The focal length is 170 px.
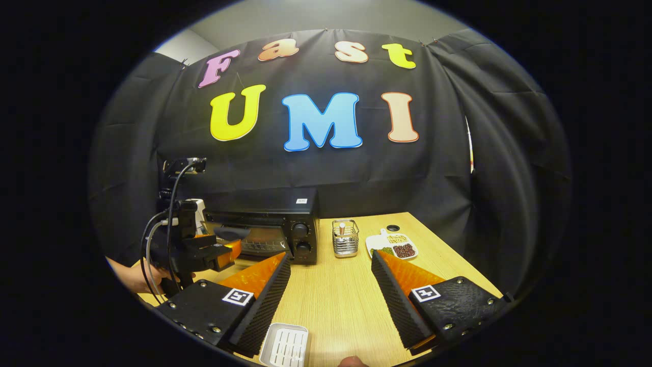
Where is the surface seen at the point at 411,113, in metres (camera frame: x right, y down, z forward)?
(0.411, -0.409, 0.657)

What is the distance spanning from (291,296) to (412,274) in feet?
1.074

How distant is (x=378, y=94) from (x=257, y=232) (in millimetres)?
806

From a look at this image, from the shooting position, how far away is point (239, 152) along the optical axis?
680 mm

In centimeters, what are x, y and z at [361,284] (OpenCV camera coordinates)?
(8.0, 26.3, 32.3)

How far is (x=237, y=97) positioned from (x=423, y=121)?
94.2cm

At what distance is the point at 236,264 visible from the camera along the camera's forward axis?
384mm

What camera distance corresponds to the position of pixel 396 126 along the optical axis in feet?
2.196

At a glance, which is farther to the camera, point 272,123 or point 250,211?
point 272,123

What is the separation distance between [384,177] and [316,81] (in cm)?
61.0

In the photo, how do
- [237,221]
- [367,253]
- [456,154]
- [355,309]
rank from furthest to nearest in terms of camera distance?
[456,154], [367,253], [237,221], [355,309]

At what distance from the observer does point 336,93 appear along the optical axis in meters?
0.641

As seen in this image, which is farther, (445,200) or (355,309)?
(445,200)

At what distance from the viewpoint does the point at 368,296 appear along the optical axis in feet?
0.906

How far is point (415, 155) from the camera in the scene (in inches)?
27.34

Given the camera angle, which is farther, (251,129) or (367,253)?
(251,129)

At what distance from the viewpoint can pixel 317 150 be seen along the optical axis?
69.3cm

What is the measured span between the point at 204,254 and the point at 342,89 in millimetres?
826

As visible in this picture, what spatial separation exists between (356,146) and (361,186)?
8.15 inches

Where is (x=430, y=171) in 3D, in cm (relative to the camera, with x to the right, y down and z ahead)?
(50.9, -9.1, 69.9)

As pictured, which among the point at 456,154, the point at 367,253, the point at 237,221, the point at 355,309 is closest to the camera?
the point at 355,309

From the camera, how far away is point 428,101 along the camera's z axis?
63.0cm

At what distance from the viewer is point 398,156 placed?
69.8 centimetres
